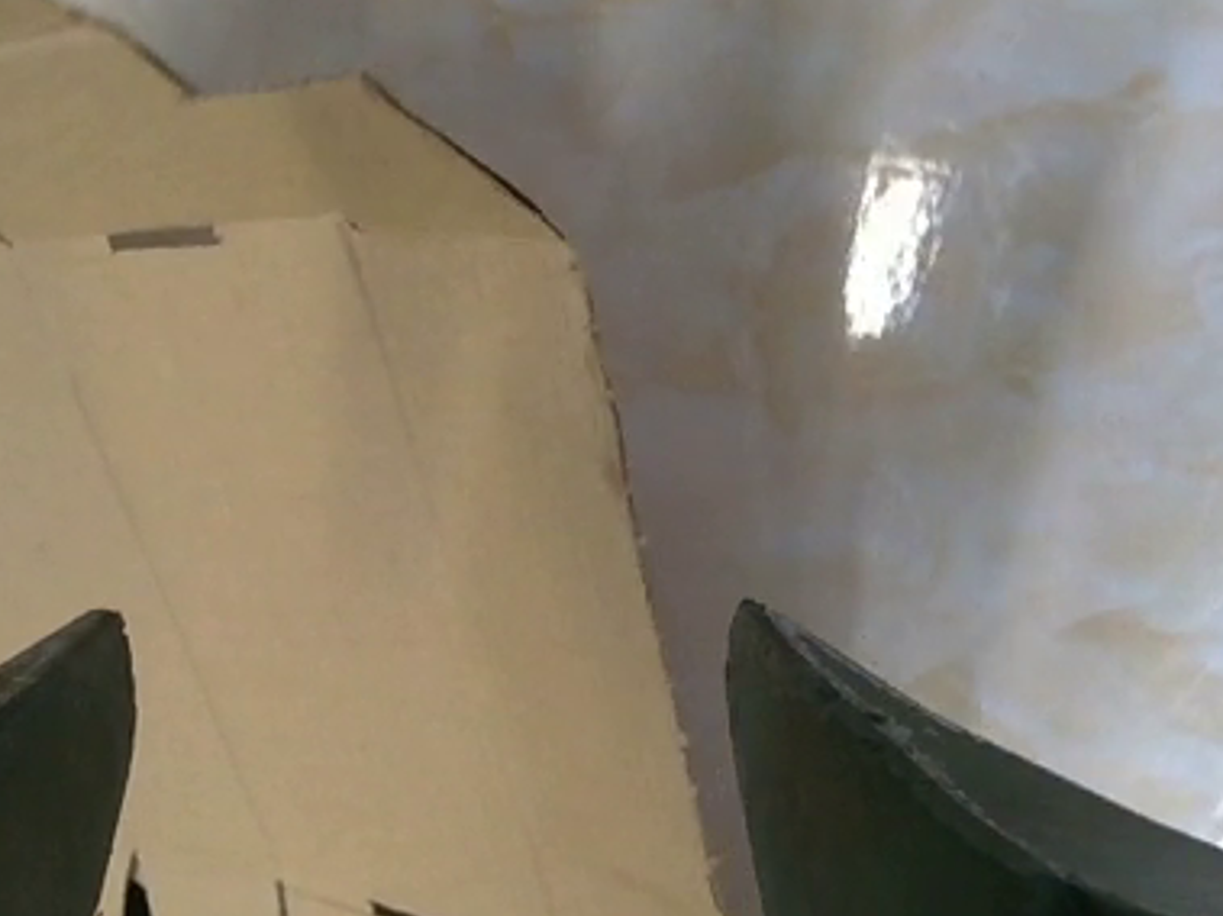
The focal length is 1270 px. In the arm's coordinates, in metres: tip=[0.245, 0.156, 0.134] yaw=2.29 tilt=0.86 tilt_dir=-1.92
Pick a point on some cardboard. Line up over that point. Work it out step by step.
Cardboard: pixel (59, 340)
Going straight down, the gripper lands at: (733, 491)
Offset right in the picture ≈ -0.122 m
Offset up in the picture ≈ 0.029 m
Picture right, in the arm's axes = (cos(yaw), sin(yaw)) = (cos(2.29), sin(2.29)) = (-0.659, 0.752)
Picture up, in the arm's axes = (-sin(yaw), cos(yaw)) = (-0.752, -0.659)
Move = offset right × picture right + offset up × picture up = -0.122 × (-0.659, 0.752) + 0.029 × (-0.752, -0.659) = (0.059, -0.111) m
Goal = tip + move = (0.245, 0.156) + (0.059, -0.111) = (0.304, 0.045) m
Distance to move = √(0.059² + (-0.111)²) = 0.126 m
Lined up before the move (within 0.02 m)? 0.126 ≥ 0.02, so no
